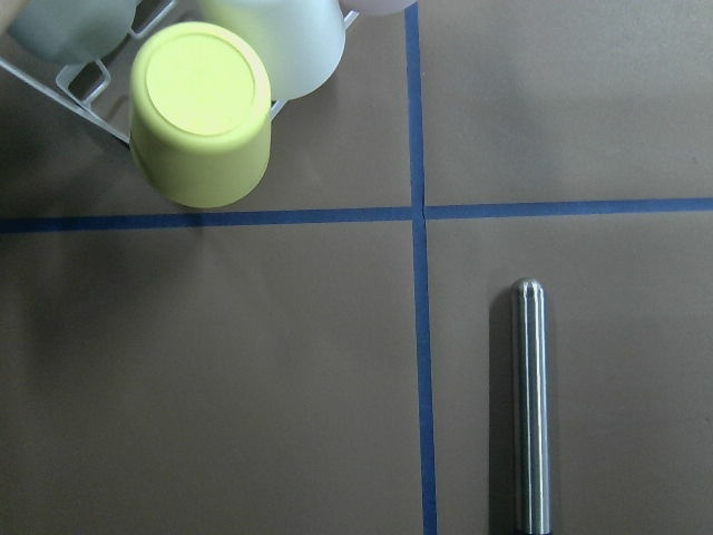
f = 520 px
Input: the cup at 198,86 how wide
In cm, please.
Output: About 5.6cm across.
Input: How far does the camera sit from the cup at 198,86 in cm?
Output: I'd say 21.4cm.
